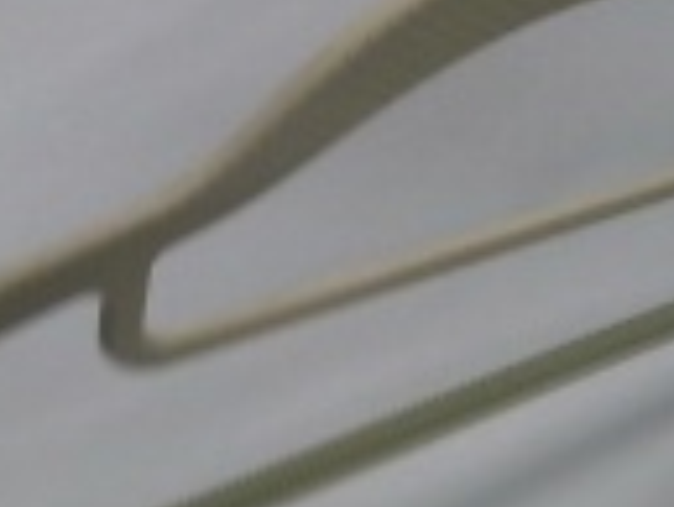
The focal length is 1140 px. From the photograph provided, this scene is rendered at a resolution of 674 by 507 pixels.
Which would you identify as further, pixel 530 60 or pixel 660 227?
pixel 530 60

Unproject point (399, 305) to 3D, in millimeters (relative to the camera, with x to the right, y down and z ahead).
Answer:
(15, 13, 300)

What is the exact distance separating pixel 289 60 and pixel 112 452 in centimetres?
15.6

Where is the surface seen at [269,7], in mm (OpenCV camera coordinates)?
(-24, -83, 382)

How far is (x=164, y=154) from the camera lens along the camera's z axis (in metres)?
0.33

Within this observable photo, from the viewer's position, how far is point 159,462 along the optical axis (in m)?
0.26

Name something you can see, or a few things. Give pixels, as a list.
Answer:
- hanger (404, 44)

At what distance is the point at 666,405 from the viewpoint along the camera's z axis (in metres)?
0.29

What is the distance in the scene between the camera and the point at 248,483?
250mm

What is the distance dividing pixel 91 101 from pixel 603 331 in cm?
15.9

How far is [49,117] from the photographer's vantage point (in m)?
0.33

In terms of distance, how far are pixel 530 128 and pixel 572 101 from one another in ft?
0.07

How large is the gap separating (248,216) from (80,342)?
63mm

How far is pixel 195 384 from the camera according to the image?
272mm

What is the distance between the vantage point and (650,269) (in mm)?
320

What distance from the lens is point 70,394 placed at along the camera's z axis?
0.27m
